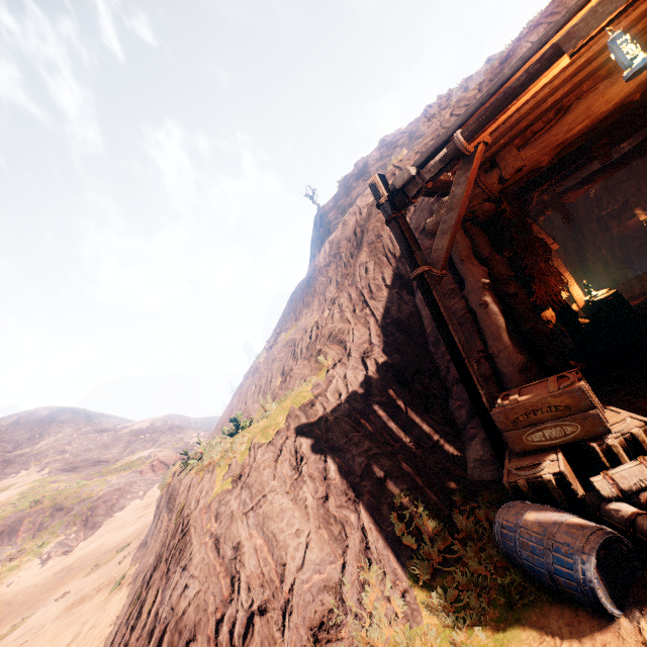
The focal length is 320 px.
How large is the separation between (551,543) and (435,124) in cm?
1141

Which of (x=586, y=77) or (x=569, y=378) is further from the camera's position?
(x=586, y=77)

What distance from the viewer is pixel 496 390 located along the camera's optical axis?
5270 mm

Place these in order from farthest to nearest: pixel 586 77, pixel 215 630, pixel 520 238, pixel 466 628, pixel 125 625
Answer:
pixel 520 238
pixel 125 625
pixel 586 77
pixel 215 630
pixel 466 628

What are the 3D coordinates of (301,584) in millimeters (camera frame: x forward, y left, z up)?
(3877, 260, -3132)

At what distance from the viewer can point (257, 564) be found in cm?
410

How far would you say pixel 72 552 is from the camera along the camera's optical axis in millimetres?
23172

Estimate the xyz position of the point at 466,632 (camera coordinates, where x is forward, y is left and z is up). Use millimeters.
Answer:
(3154, -1395, -3011)

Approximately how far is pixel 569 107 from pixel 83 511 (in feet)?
129

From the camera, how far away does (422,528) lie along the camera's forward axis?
13.9 ft

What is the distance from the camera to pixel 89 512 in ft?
92.7

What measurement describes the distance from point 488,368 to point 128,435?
66.1 metres

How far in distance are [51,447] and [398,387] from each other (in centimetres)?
6603

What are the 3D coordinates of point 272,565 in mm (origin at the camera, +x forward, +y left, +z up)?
(4070, 642, -3046)

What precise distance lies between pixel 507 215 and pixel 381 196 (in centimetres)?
263

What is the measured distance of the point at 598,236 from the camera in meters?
17.0

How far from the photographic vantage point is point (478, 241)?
21.1ft

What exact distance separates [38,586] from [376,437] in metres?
24.1

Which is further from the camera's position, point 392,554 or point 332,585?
point 392,554

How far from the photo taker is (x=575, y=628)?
2748mm

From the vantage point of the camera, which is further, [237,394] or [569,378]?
[237,394]

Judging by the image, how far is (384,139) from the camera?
35844 millimetres

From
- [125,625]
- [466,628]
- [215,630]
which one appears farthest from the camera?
[125,625]
